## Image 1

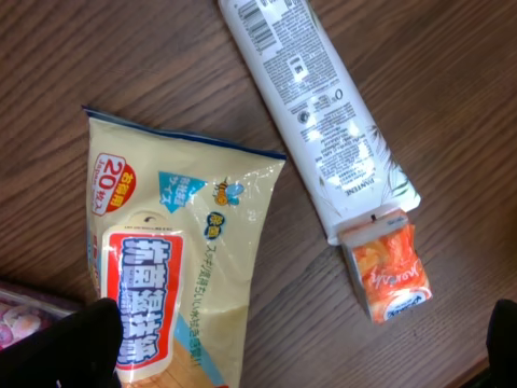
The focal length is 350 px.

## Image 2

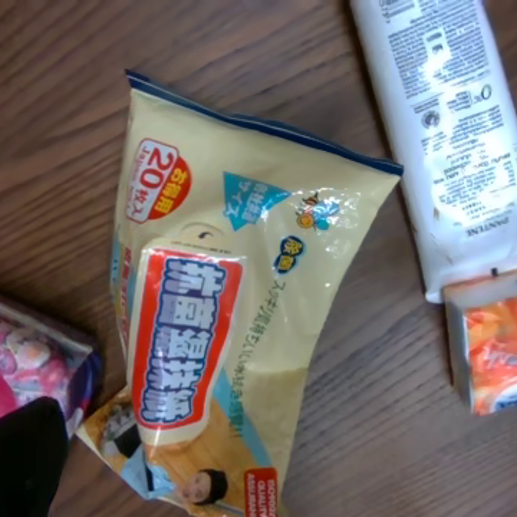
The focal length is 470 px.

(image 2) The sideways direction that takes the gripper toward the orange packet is right.
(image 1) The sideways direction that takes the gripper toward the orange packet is right.
